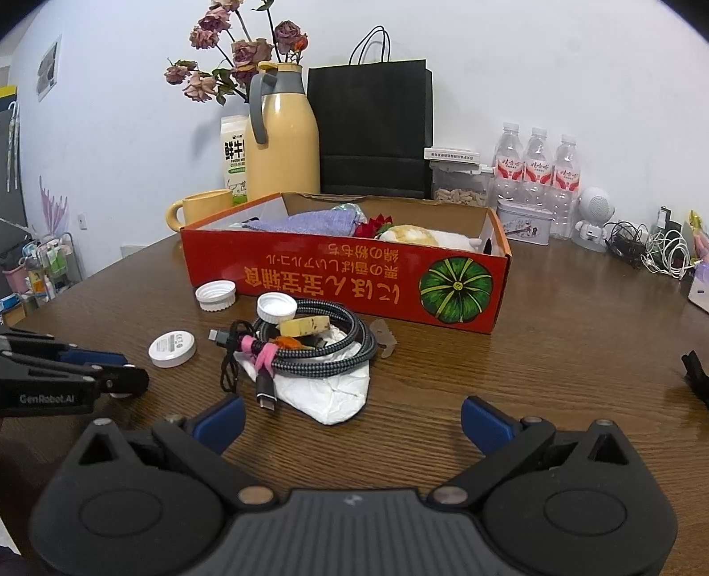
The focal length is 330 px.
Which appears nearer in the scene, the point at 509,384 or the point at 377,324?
the point at 509,384

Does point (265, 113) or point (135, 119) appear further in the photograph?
point (135, 119)

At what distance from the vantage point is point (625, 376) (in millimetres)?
202

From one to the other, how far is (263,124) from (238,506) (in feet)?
1.781

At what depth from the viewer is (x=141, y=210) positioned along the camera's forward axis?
1.039 m

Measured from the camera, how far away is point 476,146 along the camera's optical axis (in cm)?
63.3

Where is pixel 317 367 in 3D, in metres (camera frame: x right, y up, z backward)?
(-0.023, -0.049, -0.198)

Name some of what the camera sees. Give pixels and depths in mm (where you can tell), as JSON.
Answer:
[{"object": "white tissue", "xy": [330, 393], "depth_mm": 192}, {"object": "coiled braided cable", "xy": [309, 344]}]

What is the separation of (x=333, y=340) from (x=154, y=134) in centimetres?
109.6

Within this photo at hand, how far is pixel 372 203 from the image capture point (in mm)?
478

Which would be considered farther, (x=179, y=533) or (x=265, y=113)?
(x=265, y=113)

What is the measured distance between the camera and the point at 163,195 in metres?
0.976

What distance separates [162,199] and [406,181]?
861mm

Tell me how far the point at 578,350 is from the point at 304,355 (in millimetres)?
233

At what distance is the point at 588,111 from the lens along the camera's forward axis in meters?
0.501

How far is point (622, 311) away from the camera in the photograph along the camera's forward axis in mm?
311

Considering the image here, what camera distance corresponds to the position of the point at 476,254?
239 millimetres

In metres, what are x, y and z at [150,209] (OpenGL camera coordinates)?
(-0.742, 0.304, -1.023)
